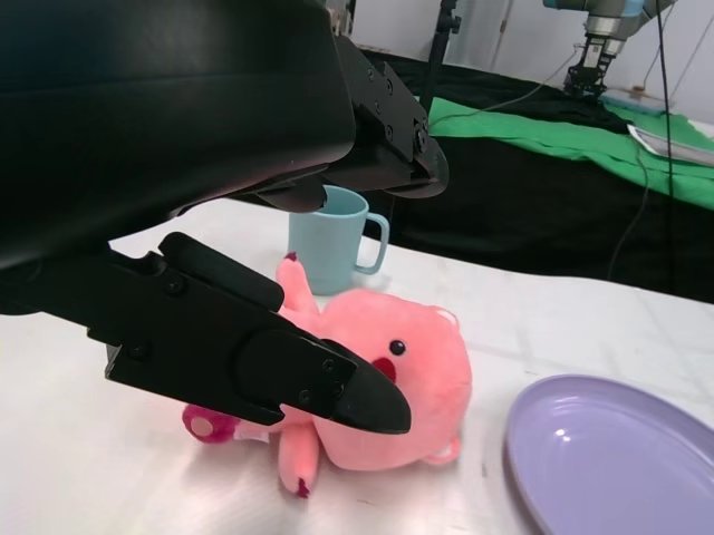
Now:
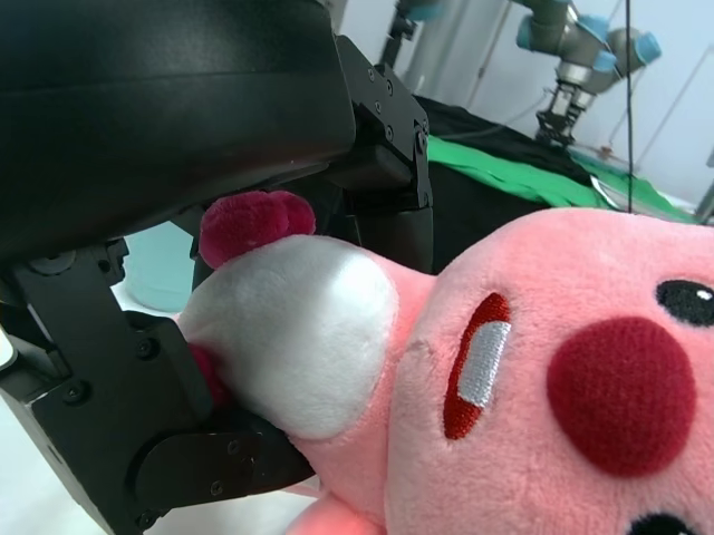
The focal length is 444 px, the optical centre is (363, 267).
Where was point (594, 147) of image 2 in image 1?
[625, 88]
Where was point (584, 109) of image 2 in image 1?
[614, 56]
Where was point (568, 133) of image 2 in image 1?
[600, 82]
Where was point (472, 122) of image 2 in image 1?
[510, 87]
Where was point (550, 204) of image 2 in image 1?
[594, 161]
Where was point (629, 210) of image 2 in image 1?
[667, 154]
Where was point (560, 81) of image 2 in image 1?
[589, 35]
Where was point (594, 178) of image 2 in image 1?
[630, 126]
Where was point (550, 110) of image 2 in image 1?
[582, 64]
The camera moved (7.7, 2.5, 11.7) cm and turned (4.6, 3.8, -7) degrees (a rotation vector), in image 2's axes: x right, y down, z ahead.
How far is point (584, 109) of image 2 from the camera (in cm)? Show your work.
In image 1: (614, 56)
Lens distortion: small
Without the rotation = (614, 56) rotated by (-4.6, -3.8, 7) degrees = (590, 132)
Disparity in y = 132 - 109 = 23 px
Pixels from centre = 132 - 267 = -135 px
Depth = (focal length * move down - pixels from centre * move ahead) / disparity = (444 * 2.5 - (-135) * 11.7) / 23 = (1110 - (-1579.5)) / 23 = 2689.5 / 23 = 116.9 cm
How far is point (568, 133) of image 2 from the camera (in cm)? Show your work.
In image 1: (600, 82)
Lens distortion: small
Without the rotation = (600, 82) rotated by (-4.6, -3.8, 7) degrees = (575, 154)
Disparity in y = 154 - 133 = 21 px
Pixels from centre = 154 - 267 = -113 px
Depth = (focal length * move down - pixels from centre * move ahead) / disparity = (444 * 2.5 - (-113) * 11.7) / 21 = (1110 - (-1322.1)) / 21 = 2432.1 / 21 = 115.8 cm
